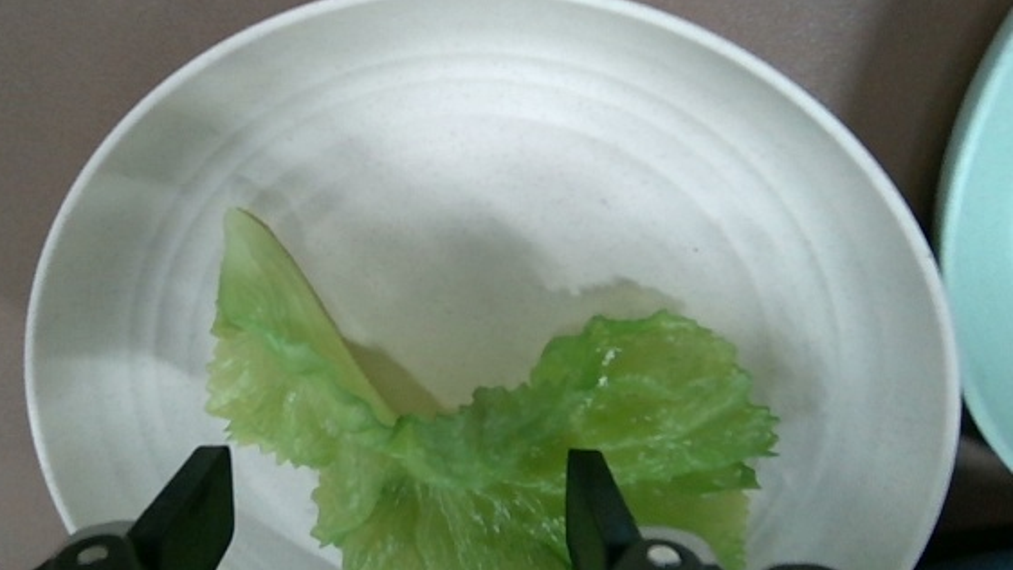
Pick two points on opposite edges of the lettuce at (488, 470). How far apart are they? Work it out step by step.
Physical size: about 14.2 cm
Endpoints: (207, 402), (745, 532)
Size in pixels = sqrt((745 - 207)^2 + (532 - 402)^2) = 553 px
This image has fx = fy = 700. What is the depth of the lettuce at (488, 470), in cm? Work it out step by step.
Distance from the camera = focal length * physical size / size in pixels = 700 * 14.2 / 553 = 18.0 cm
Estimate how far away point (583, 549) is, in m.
0.136
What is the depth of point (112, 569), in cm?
10.6
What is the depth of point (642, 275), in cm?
17.4
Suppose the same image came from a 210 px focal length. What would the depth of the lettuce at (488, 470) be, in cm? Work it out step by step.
Distance from the camera = focal length * physical size / size in pixels = 210 * 14.2 / 553 = 5.4 cm
